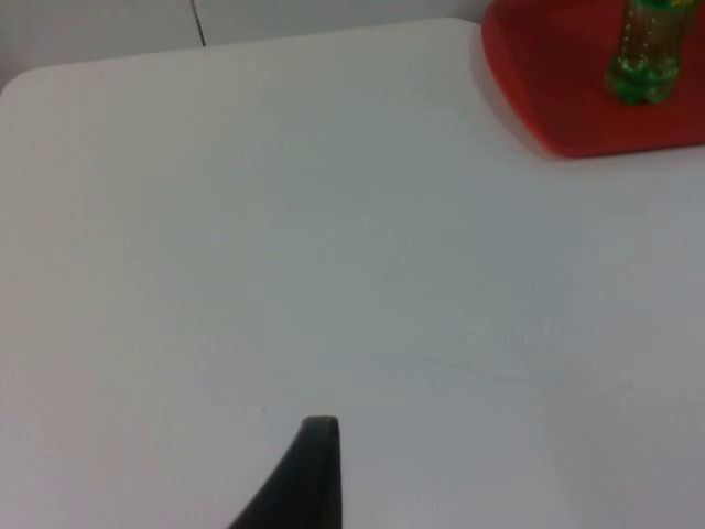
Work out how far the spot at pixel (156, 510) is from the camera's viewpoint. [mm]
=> The camera is 407 millimeters from the spot at pixel (156, 510).
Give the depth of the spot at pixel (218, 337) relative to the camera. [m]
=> About 0.487 meters from the camera.
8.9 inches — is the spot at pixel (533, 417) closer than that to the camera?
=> No.
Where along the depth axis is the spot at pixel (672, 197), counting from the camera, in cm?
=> Approximately 54.9 centimeters.
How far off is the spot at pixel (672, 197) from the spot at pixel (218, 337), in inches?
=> Roughly 14.8 inches.
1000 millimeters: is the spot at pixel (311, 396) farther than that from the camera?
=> No.
